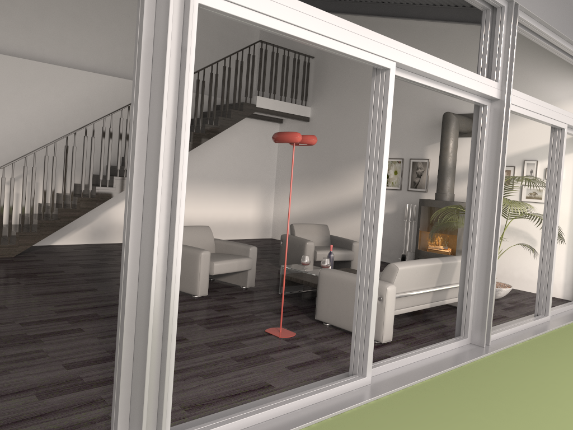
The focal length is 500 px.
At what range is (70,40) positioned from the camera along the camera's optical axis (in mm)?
9283

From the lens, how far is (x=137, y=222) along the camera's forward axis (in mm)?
2262

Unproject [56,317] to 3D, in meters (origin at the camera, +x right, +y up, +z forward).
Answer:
(-2.06, -1.09, 4.45)

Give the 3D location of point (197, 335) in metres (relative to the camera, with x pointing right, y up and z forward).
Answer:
(-0.76, -1.19, 4.24)

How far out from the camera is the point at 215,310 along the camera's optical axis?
505 cm

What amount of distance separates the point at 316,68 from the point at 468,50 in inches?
138

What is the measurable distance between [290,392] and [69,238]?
21.6 ft

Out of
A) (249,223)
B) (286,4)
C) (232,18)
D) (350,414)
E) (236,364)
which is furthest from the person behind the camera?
(249,223)

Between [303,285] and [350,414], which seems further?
[303,285]

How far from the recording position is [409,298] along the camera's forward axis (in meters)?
4.69

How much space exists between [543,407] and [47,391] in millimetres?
3159

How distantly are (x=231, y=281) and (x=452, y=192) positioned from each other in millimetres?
3738

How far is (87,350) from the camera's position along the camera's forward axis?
3696 millimetres

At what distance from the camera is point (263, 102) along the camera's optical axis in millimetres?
9916

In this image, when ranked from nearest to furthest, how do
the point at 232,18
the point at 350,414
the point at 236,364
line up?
the point at 232,18 < the point at 350,414 < the point at 236,364

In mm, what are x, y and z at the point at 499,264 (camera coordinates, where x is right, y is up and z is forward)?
(3275, -1057, 7627)

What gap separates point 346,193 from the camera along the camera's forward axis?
9.96 m

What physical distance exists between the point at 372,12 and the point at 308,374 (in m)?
7.91

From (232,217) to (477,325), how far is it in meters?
7.04

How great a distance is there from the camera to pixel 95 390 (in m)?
3.05

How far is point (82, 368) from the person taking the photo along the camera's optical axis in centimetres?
337

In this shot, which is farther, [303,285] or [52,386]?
[303,285]

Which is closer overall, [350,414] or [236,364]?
[350,414]
